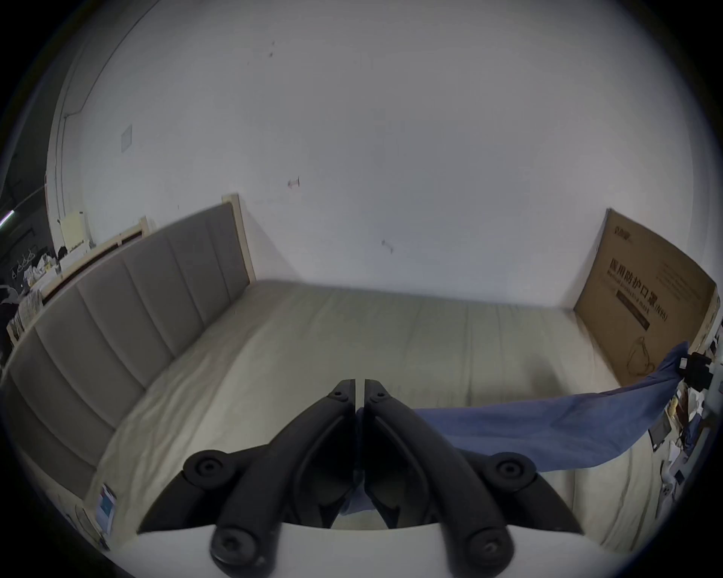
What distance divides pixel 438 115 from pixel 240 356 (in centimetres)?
89.5

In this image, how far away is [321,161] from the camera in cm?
61.5

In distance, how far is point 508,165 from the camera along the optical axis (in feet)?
1.636

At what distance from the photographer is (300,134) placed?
0.572 metres

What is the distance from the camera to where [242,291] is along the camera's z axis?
808 millimetres

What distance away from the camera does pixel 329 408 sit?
7.9cm

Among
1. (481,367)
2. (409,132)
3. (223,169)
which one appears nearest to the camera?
(481,367)

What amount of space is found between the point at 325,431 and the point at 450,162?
27.94 inches

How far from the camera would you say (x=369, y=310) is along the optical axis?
2.273ft

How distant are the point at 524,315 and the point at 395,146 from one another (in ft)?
2.431

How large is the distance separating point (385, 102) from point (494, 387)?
0.839 m

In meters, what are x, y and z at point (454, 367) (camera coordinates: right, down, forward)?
(0.231, 0.193, 0.481)

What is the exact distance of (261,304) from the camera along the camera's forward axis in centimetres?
72.3

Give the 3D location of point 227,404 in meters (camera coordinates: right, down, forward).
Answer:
(-0.302, 0.257, 0.374)

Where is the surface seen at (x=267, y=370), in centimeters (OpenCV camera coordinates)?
(-23.1, 19.7, 47.2)

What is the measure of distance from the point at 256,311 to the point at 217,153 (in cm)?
67.5

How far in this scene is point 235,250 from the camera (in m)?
0.750

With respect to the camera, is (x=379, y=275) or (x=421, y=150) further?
(x=379, y=275)

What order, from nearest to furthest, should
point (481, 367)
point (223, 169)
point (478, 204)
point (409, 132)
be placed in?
point (481, 367) < point (409, 132) < point (478, 204) < point (223, 169)

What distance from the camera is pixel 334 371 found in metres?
0.480

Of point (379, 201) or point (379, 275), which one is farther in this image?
point (379, 275)

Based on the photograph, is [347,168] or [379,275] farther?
[379,275]

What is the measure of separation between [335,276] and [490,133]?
755 millimetres
